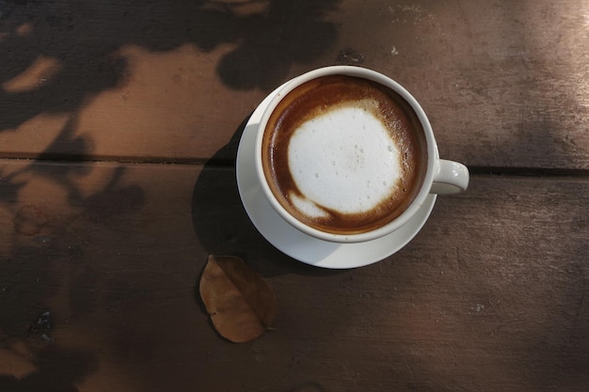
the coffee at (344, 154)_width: 8.9 cm.
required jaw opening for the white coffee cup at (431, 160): 9.7 cm.
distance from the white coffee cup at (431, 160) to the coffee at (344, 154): 4.8 cm.
